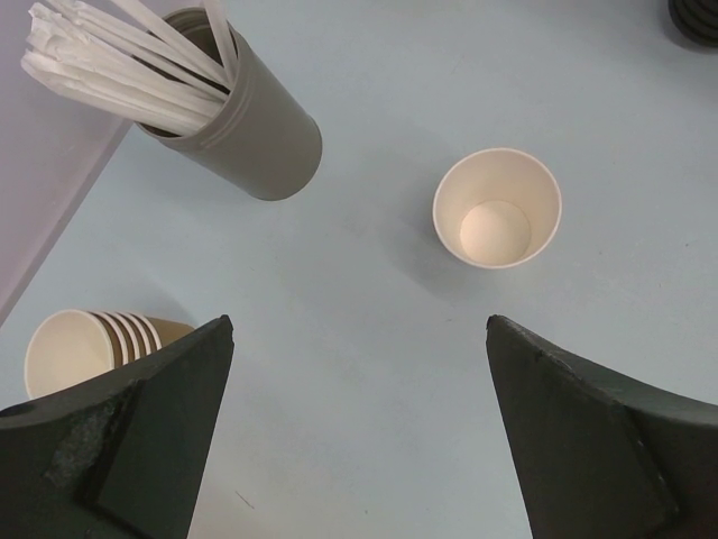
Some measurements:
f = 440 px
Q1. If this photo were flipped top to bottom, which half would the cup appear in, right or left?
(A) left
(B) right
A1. (B)

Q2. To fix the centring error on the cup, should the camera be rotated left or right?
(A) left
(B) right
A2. (B)

